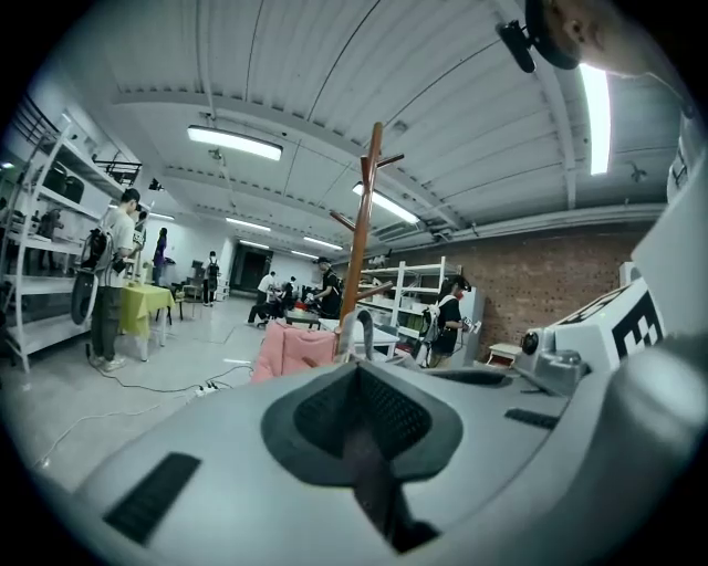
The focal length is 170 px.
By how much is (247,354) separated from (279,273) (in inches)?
110.17

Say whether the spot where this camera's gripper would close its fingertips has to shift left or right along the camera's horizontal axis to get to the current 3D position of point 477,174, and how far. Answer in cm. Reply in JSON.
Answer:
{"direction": "right", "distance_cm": 153.2}

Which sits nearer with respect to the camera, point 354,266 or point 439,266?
point 354,266

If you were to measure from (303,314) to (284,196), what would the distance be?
89.83 inches

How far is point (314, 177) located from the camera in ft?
7.577

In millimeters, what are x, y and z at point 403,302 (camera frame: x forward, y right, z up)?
(3221, 946, -401)

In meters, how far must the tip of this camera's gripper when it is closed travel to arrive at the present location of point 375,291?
0.272

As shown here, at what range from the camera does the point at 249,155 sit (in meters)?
1.783

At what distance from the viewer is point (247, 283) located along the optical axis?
4.419 m

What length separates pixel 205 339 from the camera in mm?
1912

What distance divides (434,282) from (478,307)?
116.3 centimetres

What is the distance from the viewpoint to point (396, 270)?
342.0 cm

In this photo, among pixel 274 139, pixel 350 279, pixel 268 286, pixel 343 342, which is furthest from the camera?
pixel 268 286

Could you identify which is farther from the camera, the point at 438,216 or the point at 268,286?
the point at 268,286

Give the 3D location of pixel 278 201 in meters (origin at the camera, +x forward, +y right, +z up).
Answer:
(2.859, -1.475, 1.542)

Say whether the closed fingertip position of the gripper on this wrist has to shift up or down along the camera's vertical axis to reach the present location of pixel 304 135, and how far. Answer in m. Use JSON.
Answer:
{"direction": "up", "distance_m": 1.573}

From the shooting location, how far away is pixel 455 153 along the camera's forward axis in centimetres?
143.3

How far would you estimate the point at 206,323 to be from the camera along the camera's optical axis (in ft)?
8.061

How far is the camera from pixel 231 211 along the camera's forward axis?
345.4cm

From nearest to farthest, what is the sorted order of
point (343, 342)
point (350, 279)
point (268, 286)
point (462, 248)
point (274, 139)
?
point (343, 342)
point (350, 279)
point (274, 139)
point (462, 248)
point (268, 286)

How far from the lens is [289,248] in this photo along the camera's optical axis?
4449 millimetres

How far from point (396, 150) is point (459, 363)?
2.871 meters

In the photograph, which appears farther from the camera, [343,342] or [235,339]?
[235,339]

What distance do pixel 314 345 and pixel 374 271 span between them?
3.038 metres

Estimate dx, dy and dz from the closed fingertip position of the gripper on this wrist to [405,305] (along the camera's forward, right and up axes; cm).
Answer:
(303.7, 96.1, -40.4)

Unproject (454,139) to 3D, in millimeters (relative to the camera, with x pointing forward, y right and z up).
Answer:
(1269, 1023, 1479)

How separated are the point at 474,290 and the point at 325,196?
9.403 ft
